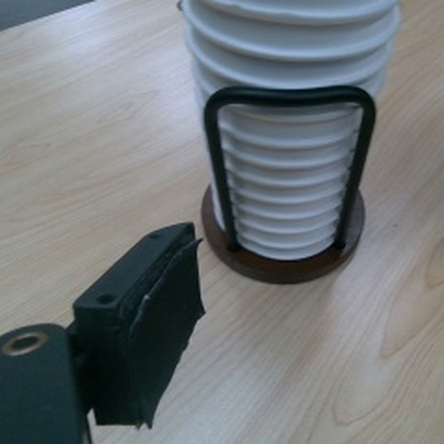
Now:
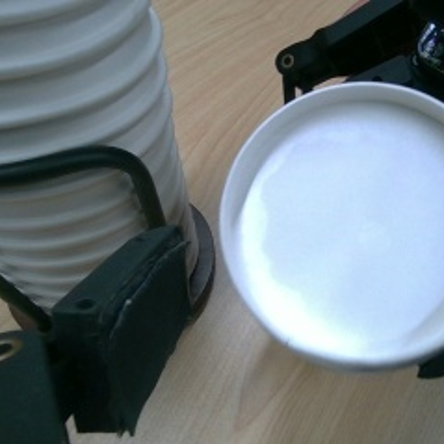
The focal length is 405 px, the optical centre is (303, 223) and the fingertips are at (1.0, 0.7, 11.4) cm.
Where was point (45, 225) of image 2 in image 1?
[290, 146]
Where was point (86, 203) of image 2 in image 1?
[321, 134]
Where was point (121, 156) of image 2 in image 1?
[364, 97]
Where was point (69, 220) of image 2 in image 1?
[307, 144]
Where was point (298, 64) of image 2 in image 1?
out of view
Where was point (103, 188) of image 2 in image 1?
[337, 123]
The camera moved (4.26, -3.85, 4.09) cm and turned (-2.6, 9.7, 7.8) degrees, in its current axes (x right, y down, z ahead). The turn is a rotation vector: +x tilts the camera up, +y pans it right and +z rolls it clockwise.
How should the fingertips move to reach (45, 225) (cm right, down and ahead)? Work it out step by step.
In image 1: (290, 146)
Lens distortion: small
With the camera's turn undone = (290, 146) rotated by (2.6, -9.7, -7.8) degrees = (208, 132)
Parallax in x = 208 - 45 = 163 px
Pixels from centre = 208 - 303 = -95 px
Depth = (focal length * move right - pixels from centre * move ahead) / parallax = (405 * 4.26 - (-95) * 4.09) / 163 = (1725.3 - (-388.55)) / 163 = 2113.85 / 163 = 13.0 cm
Right of the camera = (x - centre x) * depth / focal length = (45 - 303) * 13.0 / 405 = -8.3 cm
Down from the camera = (y - centre y) * depth / focal length = (225 - 223) * 13.0 / 405 = 0.1 cm
From the fingertips = (right, down, depth) - fingertips = (-8.3, 0.1, 13.0) - (1.0, 0.7, 11.4) = (-9.3, -0.6, 1.6) cm
Is that point where the fingertips would close? no
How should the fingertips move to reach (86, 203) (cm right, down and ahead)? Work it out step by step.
In image 1: (321, 134)
Lens distortion: small
With the camera's turn undone = (321, 134) rotated by (2.6, -9.7, -7.8) degrees = (238, 117)
Parallax in x = 238 - 86 = 152 px
Pixels from centre = 238 - 303 = -65 px
Depth = (focal length * move right - pixels from centre * move ahead) / parallax = (405 * 4.26 - (-65) * 4.09) / 152 = (1725.3 - (-265.85)) / 152 = 1991.15 / 152 = 13.1 cm
Right of the camera = (x - centre x) * depth / focal length = (86 - 303) * 13.1 / 405 = -7.0 cm
Down from the camera = (y - centre y) * depth / focal length = (203 - 223) * 13.1 / 405 = -0.6 cm
From the fingertips = (right, down, depth) - fingertips = (-7.0, -0.6, 13.1) - (1.0, 0.7, 11.4) = (-8.0, -1.3, 1.7) cm
Is that point where the fingertips would close? no
